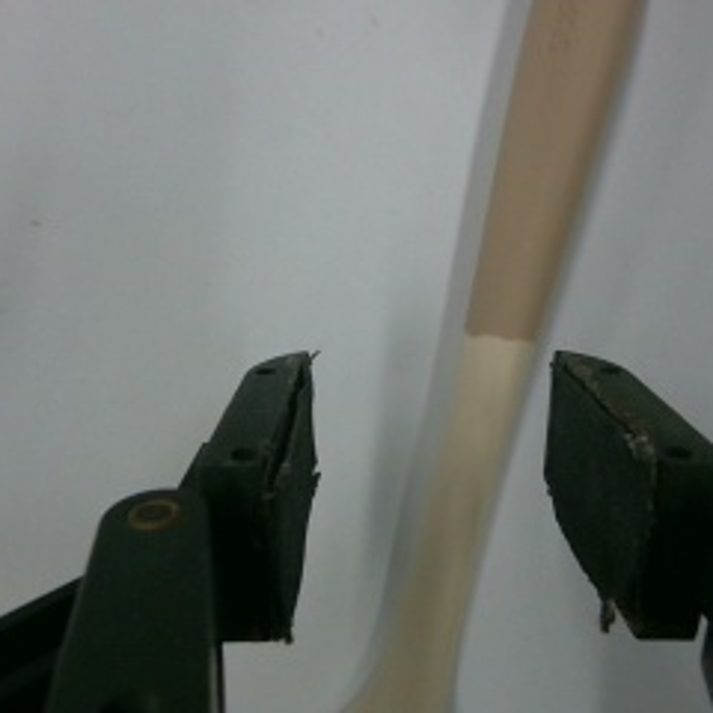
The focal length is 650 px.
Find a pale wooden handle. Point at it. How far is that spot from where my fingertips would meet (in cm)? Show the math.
Where the fingertips would meet: pixel (433, 400), depth ~ 11.4 cm
Pale wooden handle: pixel (577, 34), depth ~ 15.4 cm
Forward = object depth - fingertip depth = 15.4 - 11.4 = 4.0 cm
Right of the fingertips ~ 3.8 cm
Down from the fingertips ~ -8.5 cm
Straight-line distance = sqrt(forward**2 + right**2 + down**2) = sqrt(4.0**2 + 3.8**2 + (-8.5)**2) = 10.1 cm
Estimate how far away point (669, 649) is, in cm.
13.6
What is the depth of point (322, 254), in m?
0.152
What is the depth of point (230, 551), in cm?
7.2
